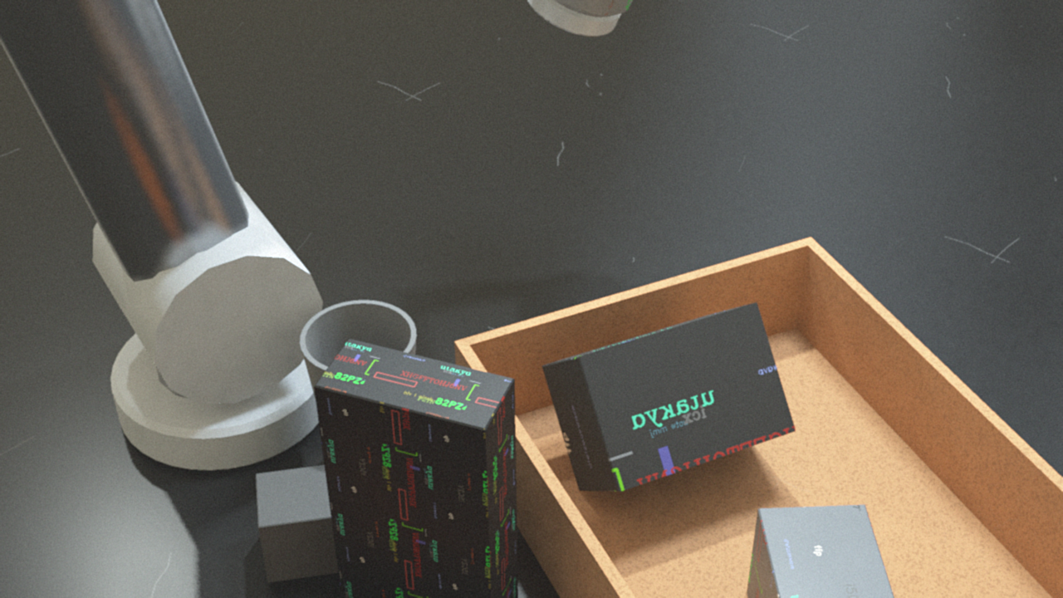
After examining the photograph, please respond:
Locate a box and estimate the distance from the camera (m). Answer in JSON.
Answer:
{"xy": [668, 399], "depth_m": 0.832}

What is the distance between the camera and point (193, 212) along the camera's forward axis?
2.658 ft

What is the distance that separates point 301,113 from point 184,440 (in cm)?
43.8

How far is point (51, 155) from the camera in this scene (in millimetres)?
1188

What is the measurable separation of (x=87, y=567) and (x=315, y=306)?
203 mm

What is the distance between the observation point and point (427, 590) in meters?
0.78

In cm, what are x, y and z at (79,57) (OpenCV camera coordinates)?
(-22.9, -12.2, 72.5)

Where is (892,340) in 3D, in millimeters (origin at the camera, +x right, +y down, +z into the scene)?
(226, 26, 895)

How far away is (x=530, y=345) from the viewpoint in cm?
90.1

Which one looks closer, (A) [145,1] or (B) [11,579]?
(A) [145,1]

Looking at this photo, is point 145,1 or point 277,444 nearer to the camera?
point 145,1

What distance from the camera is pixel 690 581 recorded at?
2.703ft

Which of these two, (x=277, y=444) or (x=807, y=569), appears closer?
(x=807, y=569)

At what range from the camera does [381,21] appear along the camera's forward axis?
1.37 metres

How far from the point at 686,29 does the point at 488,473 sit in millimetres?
756

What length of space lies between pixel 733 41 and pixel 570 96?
7.28 inches

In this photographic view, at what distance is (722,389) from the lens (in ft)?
2.77

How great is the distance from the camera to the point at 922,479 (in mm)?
887
